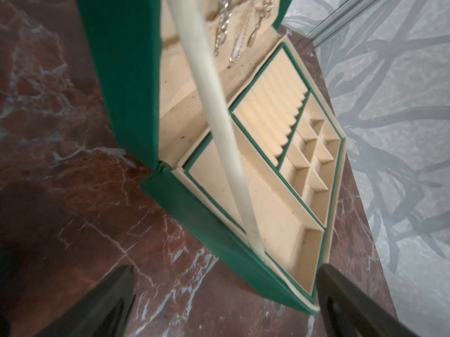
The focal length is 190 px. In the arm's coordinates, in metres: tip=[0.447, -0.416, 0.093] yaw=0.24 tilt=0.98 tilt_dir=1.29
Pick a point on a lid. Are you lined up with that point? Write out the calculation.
Lid: pixel (132, 104)
Spot straight below the gripper: (166, 260)
Offset right in the image ≈ -0.055 m
Offset up in the image ≈ 0.064 m
Image right, in the arm's axes = (cos(yaw), sin(yaw)) = (cos(0.24), sin(0.24)) = (0.971, 0.238)
Image up, in the arm's axes = (-sin(yaw), cos(yaw)) = (-0.238, 0.971)
Move = offset right · image right + offset up · image up = -0.055 · (0.971, 0.238) + 0.064 · (-0.238, 0.971) = (-0.069, 0.049) m
New position = tip + move = (0.447, -0.416) + (-0.069, 0.049) = (0.378, -0.367) m
Length of the move = √((-0.069)² + 0.049²) = 0.085 m
Lined up (within 0.02 m)? 0.085 ≥ 0.02, so no
